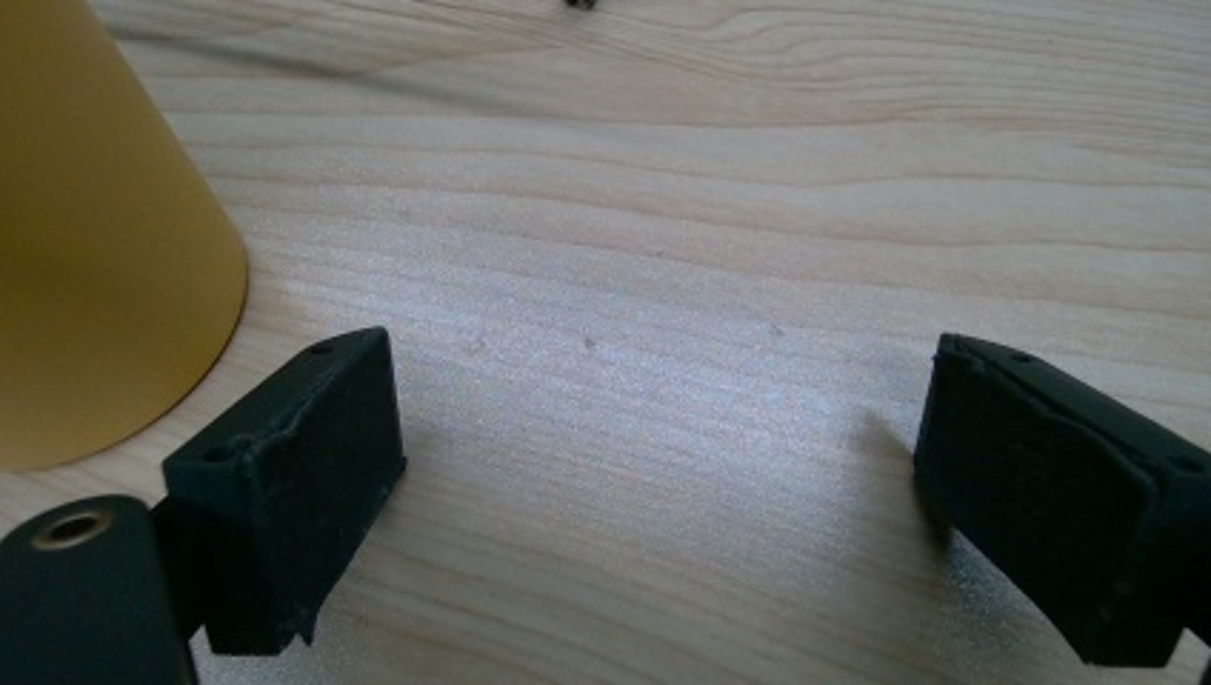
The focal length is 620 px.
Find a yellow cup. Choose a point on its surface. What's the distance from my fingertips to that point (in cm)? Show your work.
Where the fingertips would meet: at (653, 378), depth ≈ 11.2 cm
Yellow cup: at (124, 269), depth ≈ 8.5 cm
Forward = object depth − fingertip depth = 8.5 − 11.2 = -2.7 cm
Right of the fingertips ≈ -7.5 cm
Down from the fingertips ≈ -1.7 cm
Total distance = √(forward² + right² + down²) = √((-2.7)² + (-7.5)² + (-1.7)²) = 8.2 cm
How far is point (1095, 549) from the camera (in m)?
0.061
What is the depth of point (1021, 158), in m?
0.129
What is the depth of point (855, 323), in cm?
11.1
